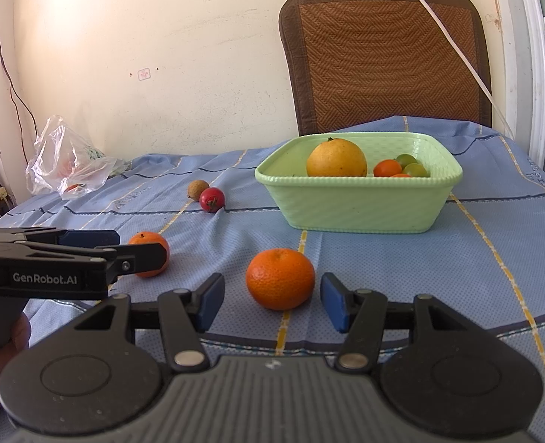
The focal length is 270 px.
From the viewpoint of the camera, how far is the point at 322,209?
0.214 m

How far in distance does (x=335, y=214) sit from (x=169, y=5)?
544mm

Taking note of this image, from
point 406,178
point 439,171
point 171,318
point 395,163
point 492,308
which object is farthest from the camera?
point 395,163

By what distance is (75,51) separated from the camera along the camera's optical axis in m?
0.488

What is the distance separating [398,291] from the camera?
15.9 centimetres

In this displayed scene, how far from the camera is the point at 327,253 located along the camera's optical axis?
206 millimetres

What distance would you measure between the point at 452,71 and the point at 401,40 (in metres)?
0.108

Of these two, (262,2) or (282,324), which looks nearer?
(282,324)

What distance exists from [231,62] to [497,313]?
54.0 cm

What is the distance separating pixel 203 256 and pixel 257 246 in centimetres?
4.6

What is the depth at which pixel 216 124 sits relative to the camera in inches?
21.07

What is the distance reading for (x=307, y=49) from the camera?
0.404m

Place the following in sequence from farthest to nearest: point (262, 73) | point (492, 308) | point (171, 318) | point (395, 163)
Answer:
point (262, 73) > point (395, 163) > point (492, 308) > point (171, 318)

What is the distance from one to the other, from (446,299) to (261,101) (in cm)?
46.3

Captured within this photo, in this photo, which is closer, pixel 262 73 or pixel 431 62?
pixel 431 62

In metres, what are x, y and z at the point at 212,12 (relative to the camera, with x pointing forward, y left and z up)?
(0.412, 0.115, 0.400)

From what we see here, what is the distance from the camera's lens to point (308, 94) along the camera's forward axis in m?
0.450

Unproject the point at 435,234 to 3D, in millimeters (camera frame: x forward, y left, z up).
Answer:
(200, -134, -11)

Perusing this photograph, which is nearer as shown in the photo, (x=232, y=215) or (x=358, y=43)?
(x=232, y=215)

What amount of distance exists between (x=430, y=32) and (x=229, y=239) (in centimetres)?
46.7

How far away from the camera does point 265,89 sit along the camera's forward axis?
1.571 ft

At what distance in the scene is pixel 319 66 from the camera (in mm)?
419

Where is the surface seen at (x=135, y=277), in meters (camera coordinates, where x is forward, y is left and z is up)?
(0.212, 0.116, -0.048)
